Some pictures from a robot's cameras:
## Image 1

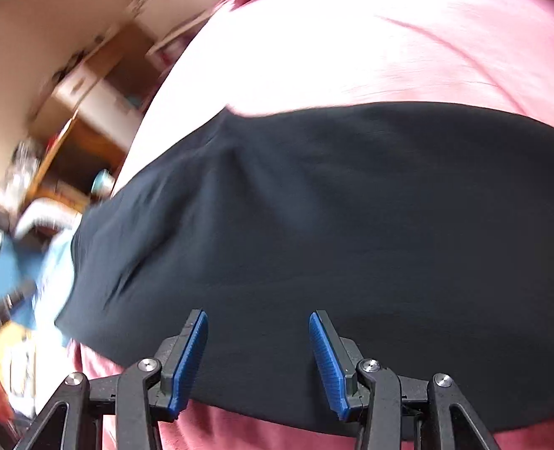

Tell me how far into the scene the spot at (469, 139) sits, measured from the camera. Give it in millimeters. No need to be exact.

138 millimeters.

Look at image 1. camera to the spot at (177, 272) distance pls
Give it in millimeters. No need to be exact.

That's 192 millimeters.

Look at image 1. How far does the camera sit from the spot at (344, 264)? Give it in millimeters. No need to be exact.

About 151 millimeters.

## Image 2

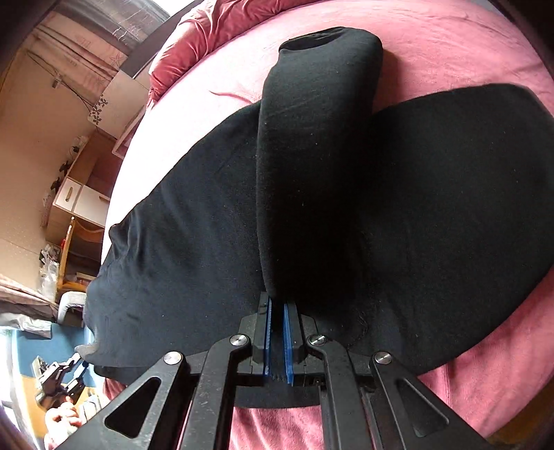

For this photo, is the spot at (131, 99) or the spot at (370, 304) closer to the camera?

That's the spot at (370, 304).

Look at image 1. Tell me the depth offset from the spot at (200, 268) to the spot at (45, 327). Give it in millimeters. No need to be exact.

Estimated 382 millimeters.

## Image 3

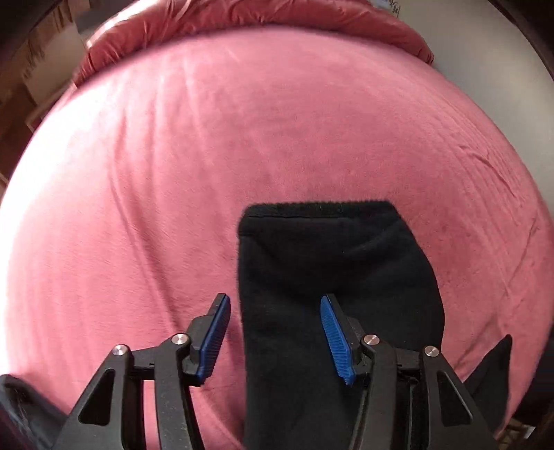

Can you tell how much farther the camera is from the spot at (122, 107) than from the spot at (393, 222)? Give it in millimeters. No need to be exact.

Around 68 millimeters, I think.

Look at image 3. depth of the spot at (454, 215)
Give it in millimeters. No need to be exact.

Its depth is about 190 millimeters.

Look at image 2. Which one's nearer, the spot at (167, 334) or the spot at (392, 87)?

The spot at (392, 87) is closest.

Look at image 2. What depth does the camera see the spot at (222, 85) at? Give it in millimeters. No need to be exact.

It's 340 millimeters away.

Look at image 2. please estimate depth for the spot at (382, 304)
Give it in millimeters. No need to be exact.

That's 130 millimeters.

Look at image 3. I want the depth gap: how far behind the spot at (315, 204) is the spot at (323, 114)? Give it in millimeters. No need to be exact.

It's 76 millimeters farther away.

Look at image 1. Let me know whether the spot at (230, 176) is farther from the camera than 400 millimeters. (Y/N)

N

